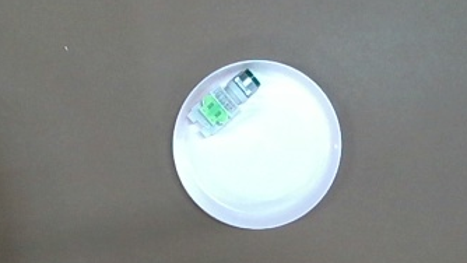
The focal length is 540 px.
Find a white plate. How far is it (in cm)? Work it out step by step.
Pixel: (267, 168)
Opposite edges: (257, 60), (257, 228)
Size in the image = 228 - 60 = 168 px
Actual size ~ 18.5 cm
Depth = focal length * actual size / size in the image = 540 * 18.5 / 168 = 59.5 cm
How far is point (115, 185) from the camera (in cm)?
62.1
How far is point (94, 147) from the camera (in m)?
0.617
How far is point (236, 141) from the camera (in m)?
0.607
